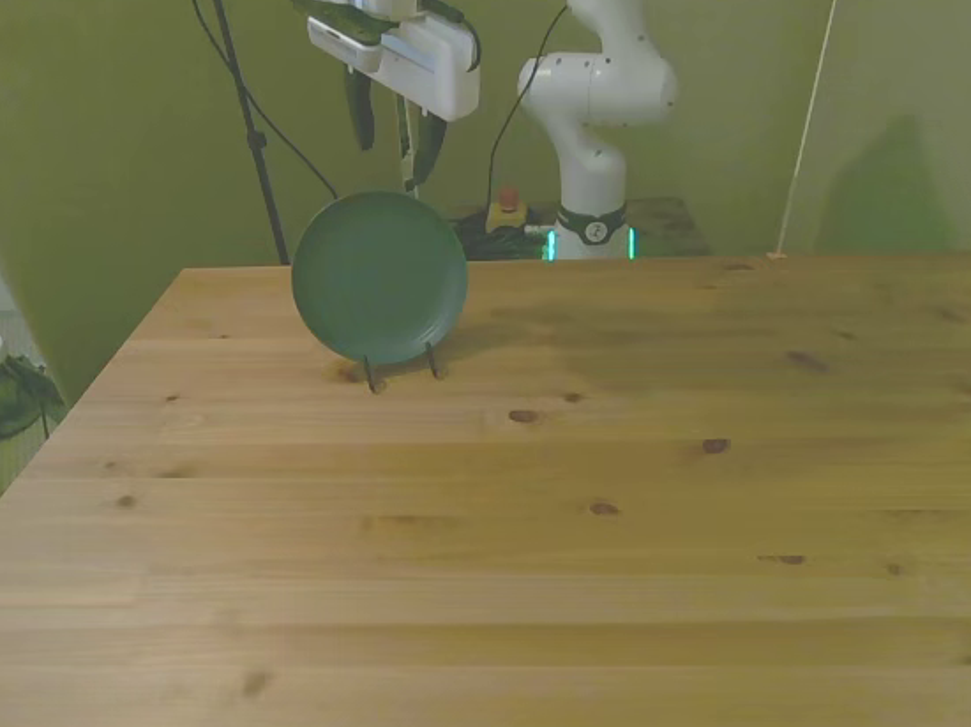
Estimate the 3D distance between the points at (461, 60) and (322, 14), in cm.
17.8
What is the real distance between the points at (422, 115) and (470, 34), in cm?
10.4
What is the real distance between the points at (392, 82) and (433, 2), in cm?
9.0
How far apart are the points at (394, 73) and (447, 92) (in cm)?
7.0
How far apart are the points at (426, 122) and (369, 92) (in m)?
0.104
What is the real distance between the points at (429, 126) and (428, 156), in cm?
4.3
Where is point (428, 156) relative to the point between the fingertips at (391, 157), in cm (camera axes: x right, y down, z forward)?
4.4, 0.7, -4.0
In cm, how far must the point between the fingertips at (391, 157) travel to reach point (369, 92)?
7.0
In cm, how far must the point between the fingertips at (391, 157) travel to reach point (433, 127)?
8.8
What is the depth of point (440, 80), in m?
0.612
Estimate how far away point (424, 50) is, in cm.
60.7
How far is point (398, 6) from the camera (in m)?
0.592
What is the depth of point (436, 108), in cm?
63.3
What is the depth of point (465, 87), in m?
0.617
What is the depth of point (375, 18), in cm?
61.4
